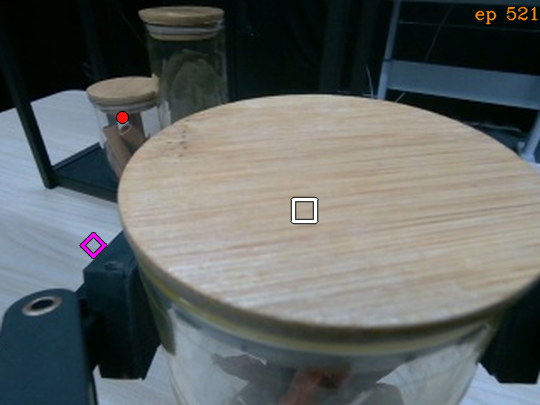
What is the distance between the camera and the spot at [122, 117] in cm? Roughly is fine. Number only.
33
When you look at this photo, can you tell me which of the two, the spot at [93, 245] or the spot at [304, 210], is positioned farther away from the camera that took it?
spot at [93, 245]
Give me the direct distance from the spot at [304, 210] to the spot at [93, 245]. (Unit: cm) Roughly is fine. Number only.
30
